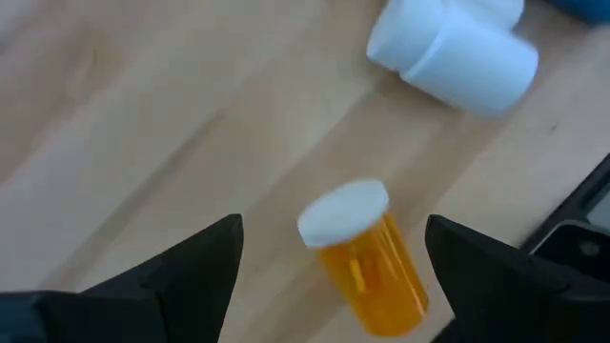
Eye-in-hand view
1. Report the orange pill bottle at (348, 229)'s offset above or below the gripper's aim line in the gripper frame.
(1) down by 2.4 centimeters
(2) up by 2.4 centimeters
1
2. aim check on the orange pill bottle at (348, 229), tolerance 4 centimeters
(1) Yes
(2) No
1
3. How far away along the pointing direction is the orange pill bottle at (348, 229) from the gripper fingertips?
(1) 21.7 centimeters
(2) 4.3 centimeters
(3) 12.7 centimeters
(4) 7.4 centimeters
2
